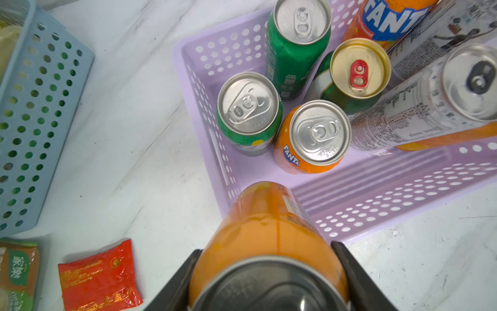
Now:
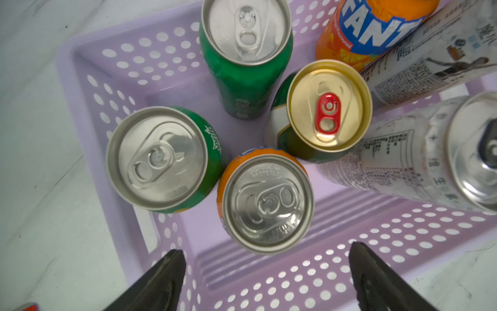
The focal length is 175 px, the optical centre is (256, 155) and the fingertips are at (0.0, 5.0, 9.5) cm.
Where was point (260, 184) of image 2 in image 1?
[313, 120]
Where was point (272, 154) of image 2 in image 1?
[321, 100]
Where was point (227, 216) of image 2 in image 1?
[292, 140]
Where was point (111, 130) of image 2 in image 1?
[200, 100]
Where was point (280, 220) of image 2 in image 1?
[328, 143]
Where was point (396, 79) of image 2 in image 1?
[411, 57]
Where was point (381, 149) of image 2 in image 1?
[399, 99]
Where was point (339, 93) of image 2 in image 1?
[366, 60]
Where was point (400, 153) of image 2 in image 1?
[412, 95]
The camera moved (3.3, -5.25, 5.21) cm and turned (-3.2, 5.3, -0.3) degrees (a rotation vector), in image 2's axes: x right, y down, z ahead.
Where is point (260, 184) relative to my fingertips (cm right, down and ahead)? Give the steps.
Same point in image 1: (313, 120)
Lens distortion: small
With the camera's turn undone = (313, 120) rotated by (3.2, -5.3, 0.3) degrees = (296, 111)
Disparity in y = 111 − 184 = -73 px
Pixels from centre = 111 − 155 = -44 px
Depth = (focal length × move down − pixels from centre × move ahead) ÷ disparity = (175 × (-5.25) − (-44) × 5.21) ÷ (-73) = (-918.75 − (-229.24)) ÷ (-73) = -689.51 ÷ (-73) = 9.4 cm
Right of the camera = (x − centre x) × depth ÷ focal length = (260 − 256) × 9.4 ÷ 175 = 0.2 cm
Down from the camera = (y − centre y) × depth ÷ focal length = (184 − 155) × 9.4 ÷ 175 = 1.6 cm
Offset = (right, down, depth) − fingertips = (0.2, 1.6, 9.4) − (0.0, 5.0, 9.5) = (0.2, -3.4, -0.1) cm
Between the fingers? no
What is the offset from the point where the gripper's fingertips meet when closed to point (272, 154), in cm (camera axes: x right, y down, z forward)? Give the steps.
Same point in image 1: (321, 100)
Lens distortion: small
With the camera's turn undone = (321, 100) rotated by (3.2, -5.3, 0.3) degrees = (304, 91)
Disparity in y = 91 − 154 = -63 px
Pixels from centre = 91 − 155 = -64 px
Depth = (focal length × move down − pixels from centre × move ahead) ÷ disparity = (175 × (-5.25) − (-64) × 5.21) ÷ (-63) = (-918.75 − (-333.44)) ÷ (-63) = -585.31 ÷ (-63) = 9.3 cm
Right of the camera = (x − centre x) × depth ÷ focal length = (272 − 256) × 9.3 ÷ 175 = 0.9 cm
Down from the camera = (y − centre y) × depth ÷ focal length = (154 − 155) × 9.3 ÷ 175 = -0.1 cm
Offset = (right, down, depth) − fingertips = (0.9, -0.1, 9.3) − (0.0, 5.0, 9.5) = (0.9, -5.1, -0.2) cm
Between the fingers? no
